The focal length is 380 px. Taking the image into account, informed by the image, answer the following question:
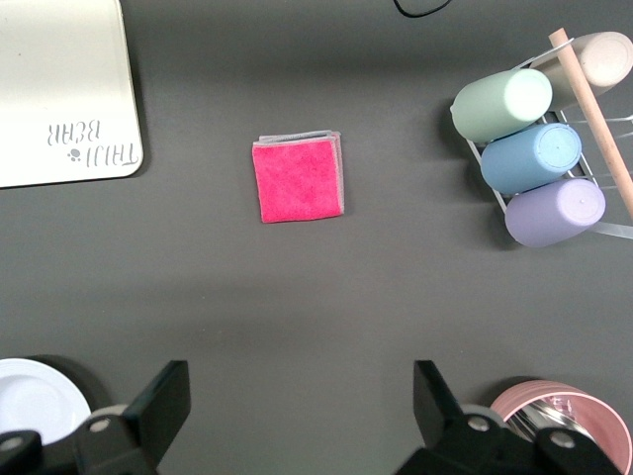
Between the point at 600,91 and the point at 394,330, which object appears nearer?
the point at 600,91

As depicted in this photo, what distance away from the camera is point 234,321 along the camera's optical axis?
0.602m

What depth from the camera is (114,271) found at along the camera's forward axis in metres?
0.596

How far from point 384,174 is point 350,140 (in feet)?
0.229

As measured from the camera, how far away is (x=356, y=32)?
529mm

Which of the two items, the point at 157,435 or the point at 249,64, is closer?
the point at 157,435

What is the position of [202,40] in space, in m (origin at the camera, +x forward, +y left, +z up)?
(0.537, 0.166, 0.281)

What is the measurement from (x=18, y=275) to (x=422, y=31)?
2.351 feet

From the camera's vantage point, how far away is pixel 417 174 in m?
0.558

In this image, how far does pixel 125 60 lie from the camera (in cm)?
54.3

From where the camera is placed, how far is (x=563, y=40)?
14.45 inches

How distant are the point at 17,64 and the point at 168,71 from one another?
0.726 ft

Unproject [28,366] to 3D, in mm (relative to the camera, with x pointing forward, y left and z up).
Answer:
(594, 456, -200)

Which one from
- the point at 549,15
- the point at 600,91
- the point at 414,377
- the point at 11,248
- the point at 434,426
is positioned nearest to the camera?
the point at 434,426

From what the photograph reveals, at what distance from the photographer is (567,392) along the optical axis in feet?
1.670

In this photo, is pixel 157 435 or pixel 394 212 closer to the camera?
pixel 157 435

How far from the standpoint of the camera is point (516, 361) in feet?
1.957

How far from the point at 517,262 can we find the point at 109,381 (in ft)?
2.225

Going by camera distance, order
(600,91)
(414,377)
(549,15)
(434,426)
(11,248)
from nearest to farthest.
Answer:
(434,426) < (414,377) < (600,91) < (549,15) < (11,248)

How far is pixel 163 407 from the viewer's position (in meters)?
0.129

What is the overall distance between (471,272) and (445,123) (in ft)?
0.736

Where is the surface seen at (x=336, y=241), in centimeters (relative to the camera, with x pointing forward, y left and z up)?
(57.7, -2.6, -0.5)

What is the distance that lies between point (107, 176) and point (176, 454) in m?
0.471
